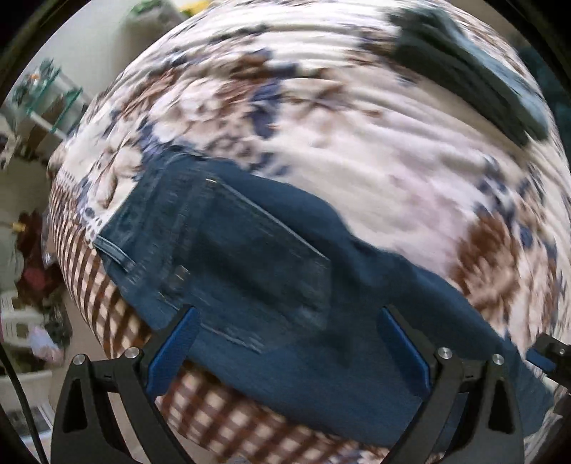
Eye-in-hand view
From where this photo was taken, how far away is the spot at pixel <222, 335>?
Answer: 163mm
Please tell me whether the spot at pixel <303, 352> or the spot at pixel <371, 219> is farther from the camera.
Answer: The spot at pixel <371, 219>
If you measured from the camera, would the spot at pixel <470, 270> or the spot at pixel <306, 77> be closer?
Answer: The spot at pixel <470, 270>
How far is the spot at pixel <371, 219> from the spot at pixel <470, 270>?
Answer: 128mm
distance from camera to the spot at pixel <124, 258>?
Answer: 158mm
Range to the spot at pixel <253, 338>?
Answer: 162mm
